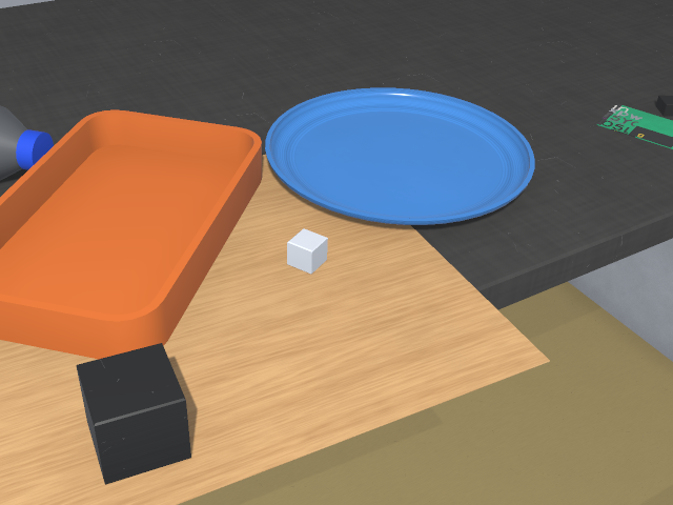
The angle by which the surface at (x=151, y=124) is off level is 90 deg.
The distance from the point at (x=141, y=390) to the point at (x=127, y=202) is 24.3 cm.
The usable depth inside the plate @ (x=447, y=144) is 1.2 cm.
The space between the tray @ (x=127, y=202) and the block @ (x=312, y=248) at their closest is 4.9 cm.
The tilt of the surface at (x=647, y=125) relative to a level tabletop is 0 deg.
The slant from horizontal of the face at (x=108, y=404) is 0 deg.
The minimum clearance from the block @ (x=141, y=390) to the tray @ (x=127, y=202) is 3.8 cm.
